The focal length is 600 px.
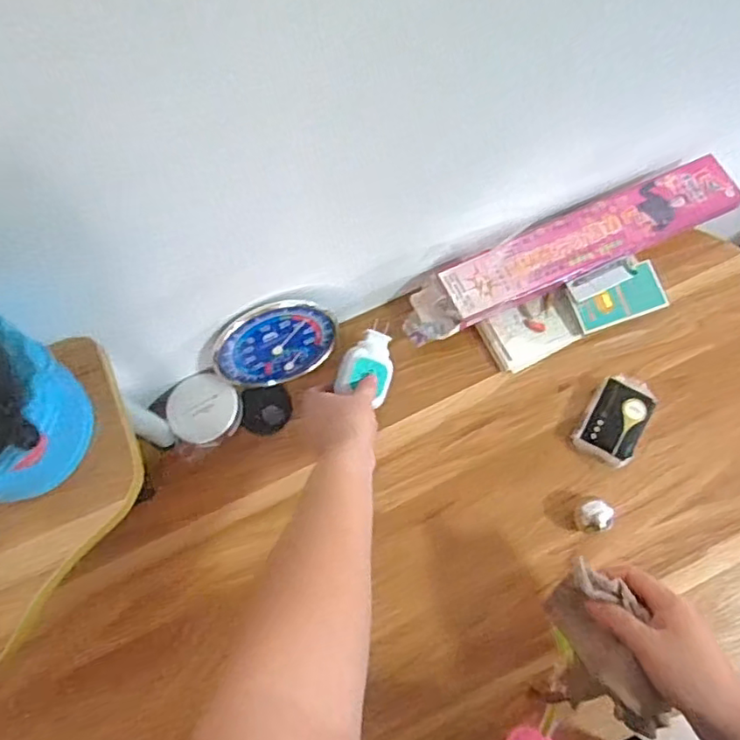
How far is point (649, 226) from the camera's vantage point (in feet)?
2.031

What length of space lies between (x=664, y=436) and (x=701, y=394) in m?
0.066

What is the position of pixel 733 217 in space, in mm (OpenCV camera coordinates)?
(678, -285, 1118)

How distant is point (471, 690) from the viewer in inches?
21.29

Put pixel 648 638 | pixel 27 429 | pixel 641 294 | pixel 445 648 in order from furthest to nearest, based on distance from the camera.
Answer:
pixel 641 294, pixel 445 648, pixel 648 638, pixel 27 429

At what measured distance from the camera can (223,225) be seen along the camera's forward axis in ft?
3.637

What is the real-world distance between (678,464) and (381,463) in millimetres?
298

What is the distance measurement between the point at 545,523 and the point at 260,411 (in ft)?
1.020

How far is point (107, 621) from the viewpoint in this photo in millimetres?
577

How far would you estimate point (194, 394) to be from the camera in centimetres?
60.7

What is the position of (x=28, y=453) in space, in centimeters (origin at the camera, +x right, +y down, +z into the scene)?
(-19.6, 4.8, 34.4)

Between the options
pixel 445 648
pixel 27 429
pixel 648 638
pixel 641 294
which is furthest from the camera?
pixel 641 294

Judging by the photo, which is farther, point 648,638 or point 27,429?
point 648,638

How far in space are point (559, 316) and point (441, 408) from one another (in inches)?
6.18

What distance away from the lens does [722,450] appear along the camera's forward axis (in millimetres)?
615

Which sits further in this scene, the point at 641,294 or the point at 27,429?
the point at 641,294

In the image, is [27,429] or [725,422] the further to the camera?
[725,422]

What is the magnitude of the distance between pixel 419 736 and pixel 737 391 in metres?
0.468

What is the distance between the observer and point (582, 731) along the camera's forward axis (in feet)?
1.748

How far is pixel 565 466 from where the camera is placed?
0.603 m

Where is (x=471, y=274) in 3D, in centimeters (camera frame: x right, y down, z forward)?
(10.4, -9.8, 61.3)

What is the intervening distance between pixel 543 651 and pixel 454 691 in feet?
0.292

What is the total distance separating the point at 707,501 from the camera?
59.4cm
